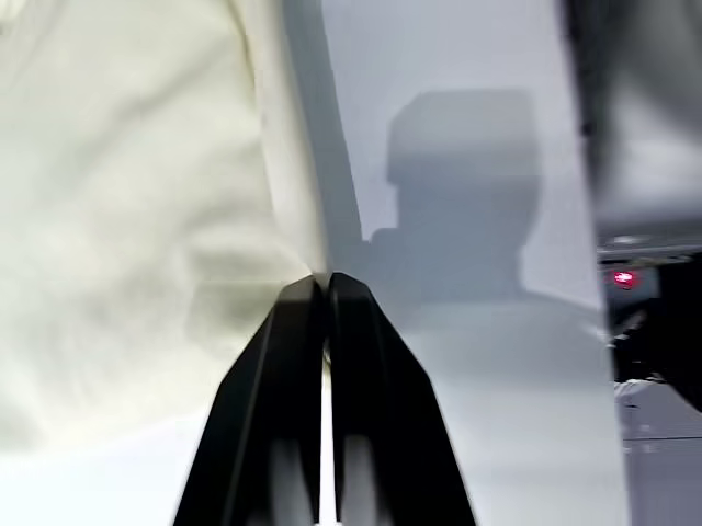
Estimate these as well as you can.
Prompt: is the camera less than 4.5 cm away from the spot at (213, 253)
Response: no

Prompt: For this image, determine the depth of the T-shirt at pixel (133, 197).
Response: About 12.1 cm.

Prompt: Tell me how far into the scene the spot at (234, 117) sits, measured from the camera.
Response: Somewhere near 11.5 cm.

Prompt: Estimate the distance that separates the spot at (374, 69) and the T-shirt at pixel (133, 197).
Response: Somewhere around 9.7 cm.

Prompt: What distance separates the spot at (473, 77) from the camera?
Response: It's about 11.1 cm away.

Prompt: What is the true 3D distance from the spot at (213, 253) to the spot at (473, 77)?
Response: About 10.4 cm, straight-line.

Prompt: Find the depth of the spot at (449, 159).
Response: I'd say 10.9 cm.

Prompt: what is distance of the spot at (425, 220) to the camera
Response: Estimated at 10.9 cm.

